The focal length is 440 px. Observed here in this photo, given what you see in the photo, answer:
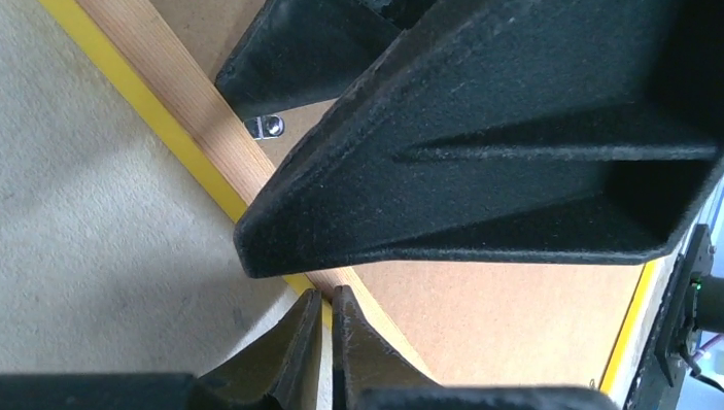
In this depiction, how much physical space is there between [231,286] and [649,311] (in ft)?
1.483

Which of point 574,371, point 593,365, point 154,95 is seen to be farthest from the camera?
point 593,365

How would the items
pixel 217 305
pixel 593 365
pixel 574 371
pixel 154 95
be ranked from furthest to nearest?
pixel 593 365
pixel 574 371
pixel 217 305
pixel 154 95

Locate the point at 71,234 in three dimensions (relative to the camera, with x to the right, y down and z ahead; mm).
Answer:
(-76, 8, 112)

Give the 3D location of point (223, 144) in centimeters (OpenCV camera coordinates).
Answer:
(-3.9, -1.7, 12.4)

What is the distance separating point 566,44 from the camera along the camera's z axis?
0.209ft

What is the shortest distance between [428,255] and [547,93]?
0.034m

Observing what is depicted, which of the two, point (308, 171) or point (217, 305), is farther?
point (217, 305)

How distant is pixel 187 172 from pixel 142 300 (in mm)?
39

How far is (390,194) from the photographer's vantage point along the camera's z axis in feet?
0.245

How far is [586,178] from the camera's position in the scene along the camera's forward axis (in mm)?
82

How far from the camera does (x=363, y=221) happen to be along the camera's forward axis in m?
0.078

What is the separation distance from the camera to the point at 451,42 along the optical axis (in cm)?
5.9

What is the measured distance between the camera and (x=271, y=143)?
147mm

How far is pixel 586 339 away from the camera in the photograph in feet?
1.099

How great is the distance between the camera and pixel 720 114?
6.6 centimetres

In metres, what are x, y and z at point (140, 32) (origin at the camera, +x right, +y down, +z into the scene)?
(-0.055, -0.043, 0.109)

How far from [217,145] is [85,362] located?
2.70 inches

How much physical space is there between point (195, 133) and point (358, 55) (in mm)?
50

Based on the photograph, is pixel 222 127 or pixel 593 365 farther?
pixel 593 365

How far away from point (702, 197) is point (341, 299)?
0.089m

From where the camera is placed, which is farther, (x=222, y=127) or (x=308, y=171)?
(x=222, y=127)

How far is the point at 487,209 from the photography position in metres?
0.082
